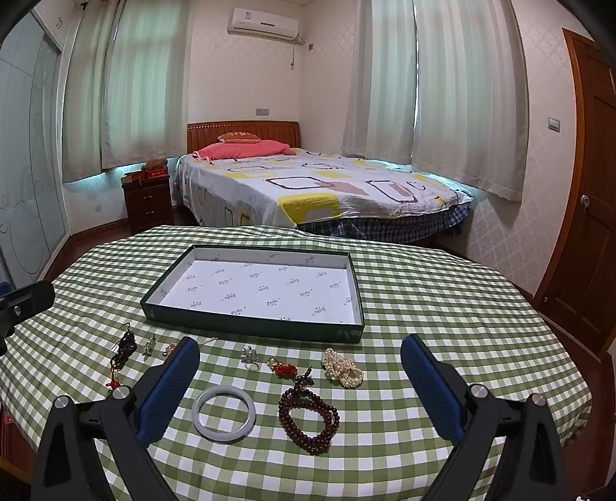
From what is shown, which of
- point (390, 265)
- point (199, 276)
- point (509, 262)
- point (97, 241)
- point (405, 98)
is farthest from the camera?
point (97, 241)

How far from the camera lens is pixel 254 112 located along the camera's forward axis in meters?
2.545

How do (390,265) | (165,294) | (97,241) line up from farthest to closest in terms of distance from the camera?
(97,241)
(390,265)
(165,294)

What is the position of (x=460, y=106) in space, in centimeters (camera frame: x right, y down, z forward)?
(103.3, -99.2, 124.3)

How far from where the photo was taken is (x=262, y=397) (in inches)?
9.30

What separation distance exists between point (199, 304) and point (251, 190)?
556 millimetres

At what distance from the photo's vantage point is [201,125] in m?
2.206

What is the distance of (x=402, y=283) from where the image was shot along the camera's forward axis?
465mm

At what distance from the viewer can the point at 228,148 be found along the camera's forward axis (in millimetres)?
2086

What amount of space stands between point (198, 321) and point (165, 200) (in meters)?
2.114

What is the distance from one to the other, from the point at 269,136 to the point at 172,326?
2.813 meters

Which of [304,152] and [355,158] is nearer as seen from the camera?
[355,158]

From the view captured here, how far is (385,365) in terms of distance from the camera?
11.21 inches

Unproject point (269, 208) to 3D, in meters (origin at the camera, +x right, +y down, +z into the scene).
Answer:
(-0.117, -0.129, 0.746)

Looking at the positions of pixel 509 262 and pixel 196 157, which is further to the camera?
pixel 196 157

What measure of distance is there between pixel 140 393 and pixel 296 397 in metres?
0.208

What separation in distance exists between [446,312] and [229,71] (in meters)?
2.964

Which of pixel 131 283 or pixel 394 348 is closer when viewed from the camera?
pixel 394 348

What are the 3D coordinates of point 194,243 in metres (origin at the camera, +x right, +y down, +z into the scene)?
(-0.285, -0.022, 0.582)

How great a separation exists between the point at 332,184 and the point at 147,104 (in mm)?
2164

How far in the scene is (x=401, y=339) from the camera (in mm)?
328

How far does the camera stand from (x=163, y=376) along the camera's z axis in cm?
7.2

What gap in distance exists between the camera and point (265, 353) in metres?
0.297
